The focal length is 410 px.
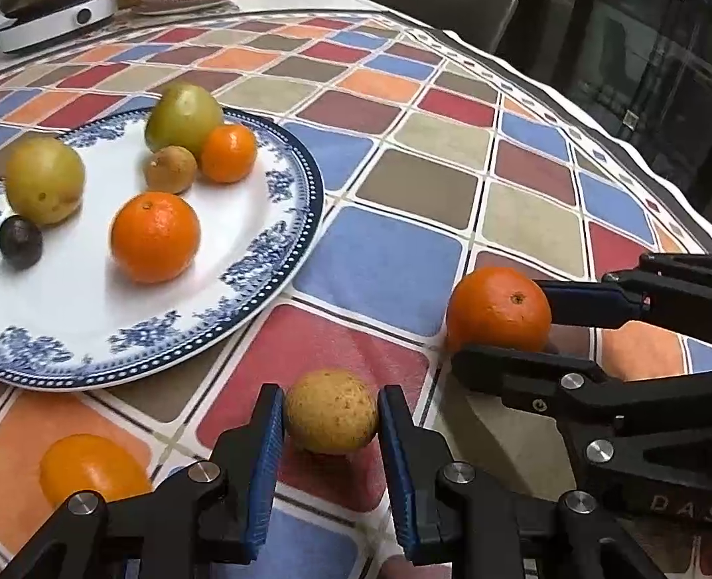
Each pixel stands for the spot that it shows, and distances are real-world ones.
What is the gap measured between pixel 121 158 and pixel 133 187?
0.122 feet

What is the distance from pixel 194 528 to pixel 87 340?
0.107 metres

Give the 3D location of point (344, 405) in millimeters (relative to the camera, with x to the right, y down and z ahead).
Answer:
(-3, 31, 107)

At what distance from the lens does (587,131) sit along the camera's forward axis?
0.368 metres

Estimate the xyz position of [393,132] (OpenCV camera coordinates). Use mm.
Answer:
(28, -114, 281)

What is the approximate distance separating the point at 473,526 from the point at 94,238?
0.201 metres

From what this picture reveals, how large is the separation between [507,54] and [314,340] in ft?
5.851

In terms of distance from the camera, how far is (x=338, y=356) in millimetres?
155

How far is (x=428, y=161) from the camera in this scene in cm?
26.0

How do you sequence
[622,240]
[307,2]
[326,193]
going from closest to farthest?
[326,193]
[622,240]
[307,2]

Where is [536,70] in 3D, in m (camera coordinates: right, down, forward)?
(0.724, -0.860, 1.330)

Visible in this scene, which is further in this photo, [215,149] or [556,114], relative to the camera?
[556,114]

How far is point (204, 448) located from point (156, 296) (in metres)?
0.069

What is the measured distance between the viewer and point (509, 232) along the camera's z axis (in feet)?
0.730

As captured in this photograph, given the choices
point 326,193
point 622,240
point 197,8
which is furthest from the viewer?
point 197,8

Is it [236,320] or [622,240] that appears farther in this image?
[622,240]

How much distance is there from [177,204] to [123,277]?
44 millimetres

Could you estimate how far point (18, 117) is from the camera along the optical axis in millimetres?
269

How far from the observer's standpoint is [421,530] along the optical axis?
0.066 meters

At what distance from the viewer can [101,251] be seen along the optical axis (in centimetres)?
17.0

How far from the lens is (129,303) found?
152 mm

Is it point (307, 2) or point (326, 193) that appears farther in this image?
point (307, 2)

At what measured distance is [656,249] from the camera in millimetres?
246
